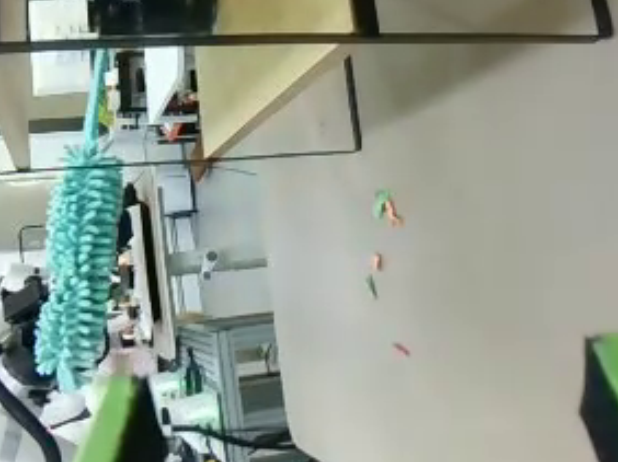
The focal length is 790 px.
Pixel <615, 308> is 0.0 inches above the table.
